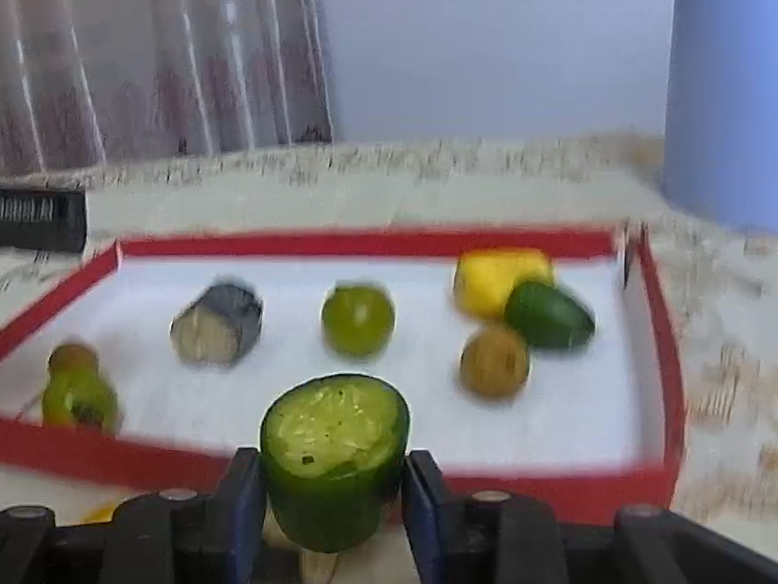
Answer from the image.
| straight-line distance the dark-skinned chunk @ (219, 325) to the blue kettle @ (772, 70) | 0.376 m |
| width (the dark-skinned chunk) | 0.048 m |
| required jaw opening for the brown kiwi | 0.029 m |
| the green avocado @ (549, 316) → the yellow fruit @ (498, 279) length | 0.040 m |
